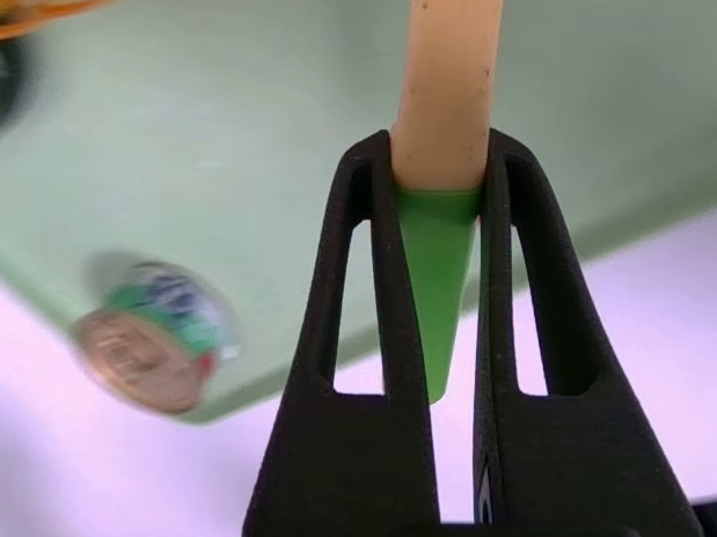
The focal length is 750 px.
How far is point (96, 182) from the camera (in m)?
0.331
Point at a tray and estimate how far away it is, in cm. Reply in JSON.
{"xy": [704, 34], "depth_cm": 20.3}
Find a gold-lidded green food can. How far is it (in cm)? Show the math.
Pixel: (158, 335)
Opposite edges: (111, 291), (205, 383)
Apparent size = √((205 - 111)² + (383 - 291)²) = 132 px
True size ≈ 5.9 cm
Depth = focal length × true size / apparent size = 750 × 5.9 / 132 = 33.5 cm
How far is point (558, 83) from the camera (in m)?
0.227
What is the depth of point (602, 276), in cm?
26.6
